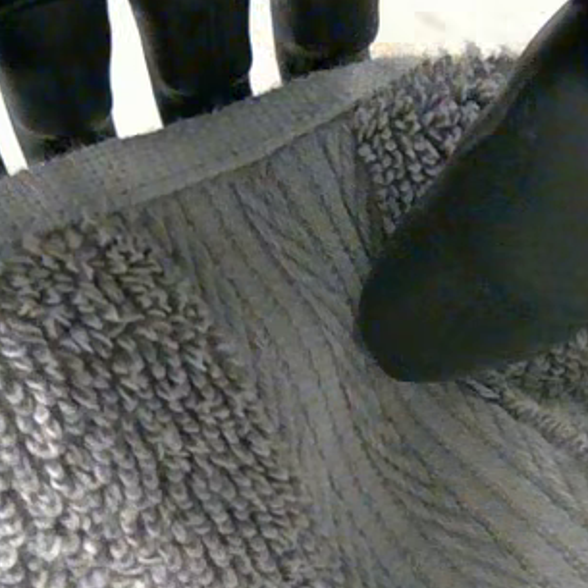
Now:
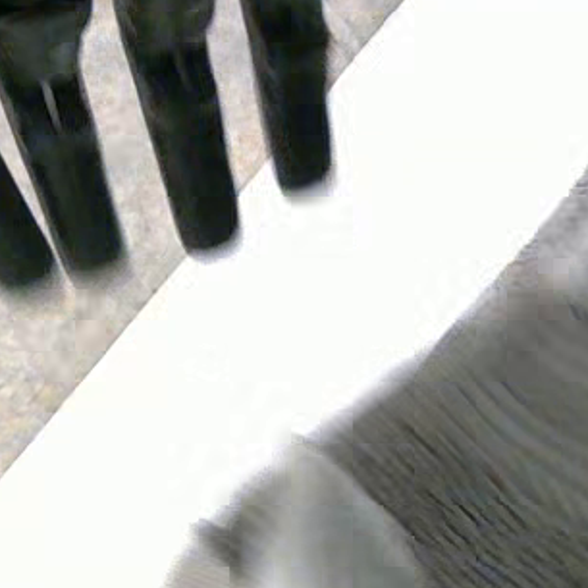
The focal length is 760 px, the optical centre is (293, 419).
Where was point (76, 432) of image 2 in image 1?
out of view
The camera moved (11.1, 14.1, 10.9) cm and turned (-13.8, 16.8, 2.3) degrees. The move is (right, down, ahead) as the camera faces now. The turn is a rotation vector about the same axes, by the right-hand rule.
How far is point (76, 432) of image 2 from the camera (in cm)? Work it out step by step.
In image 1: out of view, so can't triangulate
Depth by eye ~ 45.3 cm
